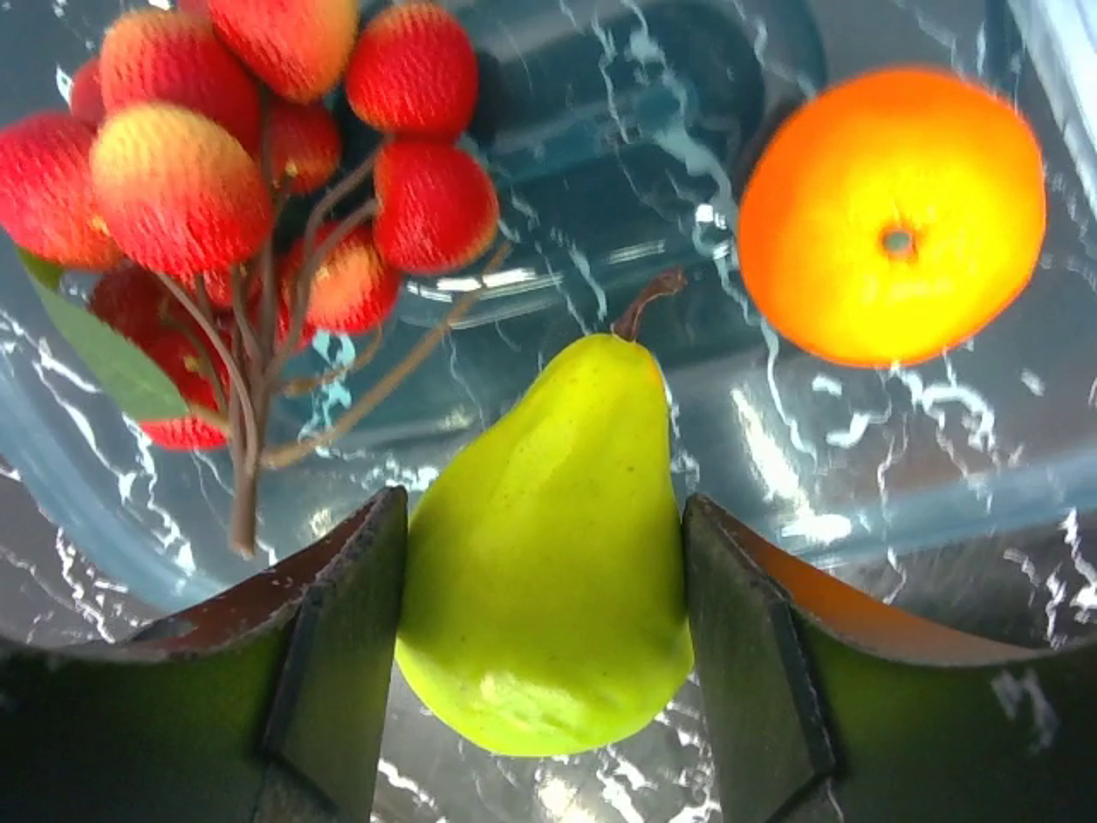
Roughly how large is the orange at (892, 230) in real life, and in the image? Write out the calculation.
Physical size ≈ 7.5 cm
Edge pixels: (892, 69), (892, 367)
Size in pixels = 367 - 69 = 298 px
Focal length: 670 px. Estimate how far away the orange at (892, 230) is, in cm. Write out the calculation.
Distance from the camera = focal length × physical size / size in pixels = 670 × 7.5 / 298 = 16.9 cm
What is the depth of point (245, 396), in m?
0.18
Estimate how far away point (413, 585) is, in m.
0.09
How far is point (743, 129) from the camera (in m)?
0.22
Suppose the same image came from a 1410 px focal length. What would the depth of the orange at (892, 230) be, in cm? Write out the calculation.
Distance from the camera = focal length × physical size / size in pixels = 1410 × 7.5 / 298 = 35.5 cm
